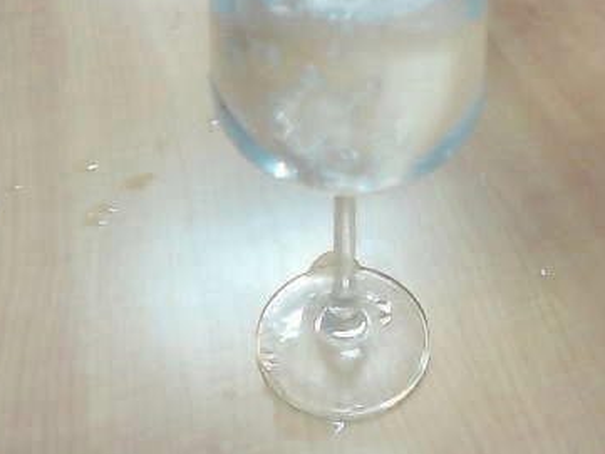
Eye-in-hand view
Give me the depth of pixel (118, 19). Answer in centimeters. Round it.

47 cm

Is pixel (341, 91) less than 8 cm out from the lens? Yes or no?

no

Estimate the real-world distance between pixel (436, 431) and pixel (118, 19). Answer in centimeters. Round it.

31 cm

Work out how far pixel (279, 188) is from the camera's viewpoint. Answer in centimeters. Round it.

38 cm

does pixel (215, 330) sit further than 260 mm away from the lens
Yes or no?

yes

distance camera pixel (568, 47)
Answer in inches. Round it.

17 in

